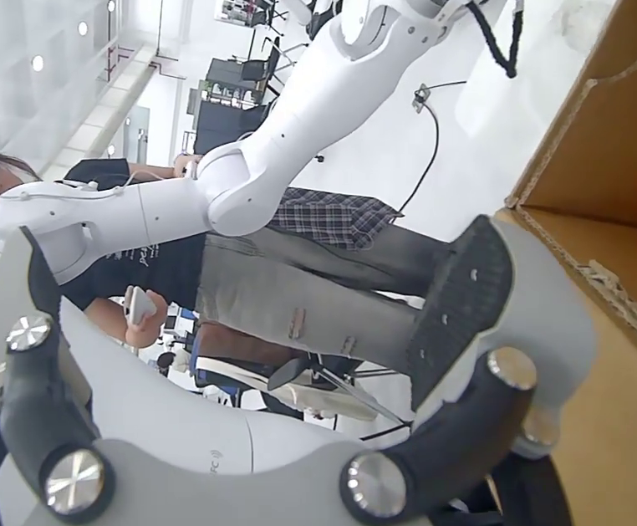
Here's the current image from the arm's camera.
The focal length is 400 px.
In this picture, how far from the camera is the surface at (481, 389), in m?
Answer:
The camera is 0.074m from the surface at (481, 389).
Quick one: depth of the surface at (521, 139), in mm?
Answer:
It's about 496mm away.
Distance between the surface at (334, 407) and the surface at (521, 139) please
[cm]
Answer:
About 107.4cm apart.
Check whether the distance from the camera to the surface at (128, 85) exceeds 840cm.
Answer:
No
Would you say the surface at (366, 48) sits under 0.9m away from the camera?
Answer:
Yes
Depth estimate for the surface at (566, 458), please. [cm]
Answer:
Estimated at 21.4cm.
